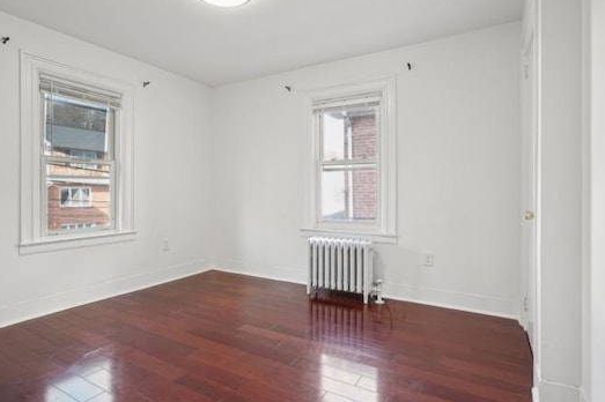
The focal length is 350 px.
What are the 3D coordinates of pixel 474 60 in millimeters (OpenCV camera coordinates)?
(1542, -1266, 3316)

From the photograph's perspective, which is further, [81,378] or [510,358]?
[510,358]

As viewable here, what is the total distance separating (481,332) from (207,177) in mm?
3628

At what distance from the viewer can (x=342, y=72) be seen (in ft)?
13.0

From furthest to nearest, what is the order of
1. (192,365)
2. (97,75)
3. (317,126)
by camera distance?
(317,126) → (97,75) → (192,365)

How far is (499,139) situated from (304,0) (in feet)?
6.66

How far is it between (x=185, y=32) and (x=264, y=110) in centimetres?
144

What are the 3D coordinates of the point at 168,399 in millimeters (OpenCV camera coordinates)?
(-713, 1050, 1809)

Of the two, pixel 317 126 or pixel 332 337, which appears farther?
pixel 317 126

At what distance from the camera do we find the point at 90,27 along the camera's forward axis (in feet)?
9.96

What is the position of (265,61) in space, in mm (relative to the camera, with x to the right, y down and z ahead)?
(-424, -1561, 3956)

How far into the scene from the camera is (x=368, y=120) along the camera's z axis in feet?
12.9

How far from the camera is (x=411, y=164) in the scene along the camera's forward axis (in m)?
3.62

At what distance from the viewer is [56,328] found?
8.82 ft

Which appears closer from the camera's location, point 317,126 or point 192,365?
point 192,365

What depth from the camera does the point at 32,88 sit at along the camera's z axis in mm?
2924

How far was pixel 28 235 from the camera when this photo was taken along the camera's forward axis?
289 centimetres

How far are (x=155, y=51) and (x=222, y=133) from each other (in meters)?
1.42

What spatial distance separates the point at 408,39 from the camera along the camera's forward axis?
11.4 feet

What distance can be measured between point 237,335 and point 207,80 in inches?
131

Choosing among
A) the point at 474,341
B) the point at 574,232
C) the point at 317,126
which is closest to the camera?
the point at 574,232

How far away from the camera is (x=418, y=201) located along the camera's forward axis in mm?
3590

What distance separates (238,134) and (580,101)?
3.63 meters
